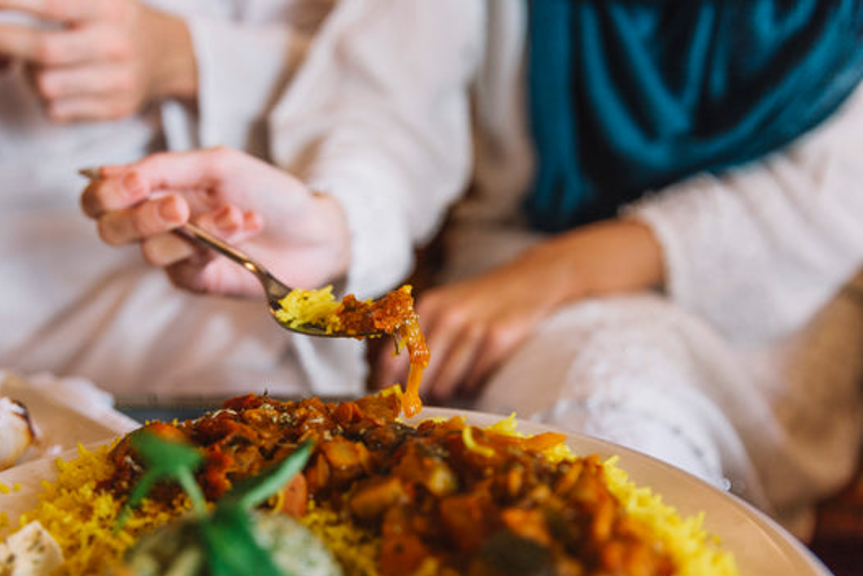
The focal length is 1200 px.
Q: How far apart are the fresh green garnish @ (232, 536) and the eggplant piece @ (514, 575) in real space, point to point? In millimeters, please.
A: ~86 millimeters
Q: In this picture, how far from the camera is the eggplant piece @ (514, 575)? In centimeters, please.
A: Maybe 36.5 centimeters.
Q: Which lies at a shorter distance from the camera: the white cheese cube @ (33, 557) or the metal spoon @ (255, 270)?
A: The white cheese cube is the nearer one.
